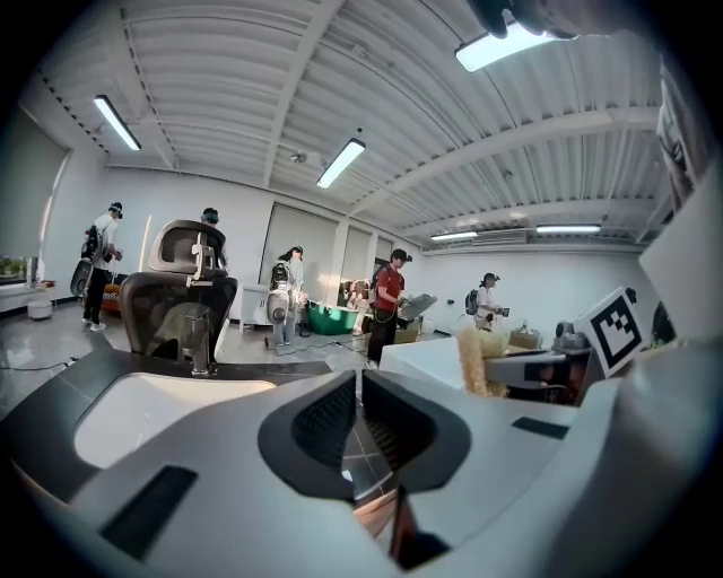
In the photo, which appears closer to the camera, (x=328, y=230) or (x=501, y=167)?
(x=501, y=167)

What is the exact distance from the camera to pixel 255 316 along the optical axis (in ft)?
8.62

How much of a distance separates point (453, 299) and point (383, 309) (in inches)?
130.82

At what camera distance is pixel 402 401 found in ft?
0.23

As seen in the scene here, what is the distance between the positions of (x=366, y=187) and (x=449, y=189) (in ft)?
4.95

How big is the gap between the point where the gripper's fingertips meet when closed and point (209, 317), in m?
0.88

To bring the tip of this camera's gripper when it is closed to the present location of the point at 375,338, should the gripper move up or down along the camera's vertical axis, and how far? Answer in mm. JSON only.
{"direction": "down", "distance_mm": 642}

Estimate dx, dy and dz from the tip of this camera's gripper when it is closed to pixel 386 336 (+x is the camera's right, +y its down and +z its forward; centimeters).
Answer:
(33.6, 62.7, 210.0)

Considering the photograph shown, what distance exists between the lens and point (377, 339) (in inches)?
86.75

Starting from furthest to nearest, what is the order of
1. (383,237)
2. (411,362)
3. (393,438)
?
(383,237)
(411,362)
(393,438)

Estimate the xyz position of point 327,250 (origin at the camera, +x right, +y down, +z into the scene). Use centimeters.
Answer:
(-81.4, -86.9, 395.1)

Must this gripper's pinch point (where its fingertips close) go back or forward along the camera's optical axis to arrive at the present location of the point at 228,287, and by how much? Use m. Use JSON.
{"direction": "forward", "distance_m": 0.543}

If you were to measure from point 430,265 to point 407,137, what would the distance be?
4.09 m

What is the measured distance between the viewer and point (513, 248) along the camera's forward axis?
308.1 cm

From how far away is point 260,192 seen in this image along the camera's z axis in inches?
115.77

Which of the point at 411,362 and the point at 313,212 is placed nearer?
the point at 411,362

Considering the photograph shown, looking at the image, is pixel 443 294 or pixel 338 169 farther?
pixel 443 294

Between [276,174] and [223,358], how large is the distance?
320.2cm

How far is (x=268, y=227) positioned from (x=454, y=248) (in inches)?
185.28

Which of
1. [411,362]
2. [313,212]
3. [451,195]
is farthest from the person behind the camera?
[313,212]

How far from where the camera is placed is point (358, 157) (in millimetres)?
2172

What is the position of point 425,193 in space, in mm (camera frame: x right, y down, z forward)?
(1175, -1708, 2785)

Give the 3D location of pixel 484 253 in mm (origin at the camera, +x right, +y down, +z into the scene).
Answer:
(3236, -872, 3874)

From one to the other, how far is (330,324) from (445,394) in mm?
3286

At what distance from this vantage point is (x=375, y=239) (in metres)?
4.52

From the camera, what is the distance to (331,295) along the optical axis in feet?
13.17

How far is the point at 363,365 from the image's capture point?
7.212 feet
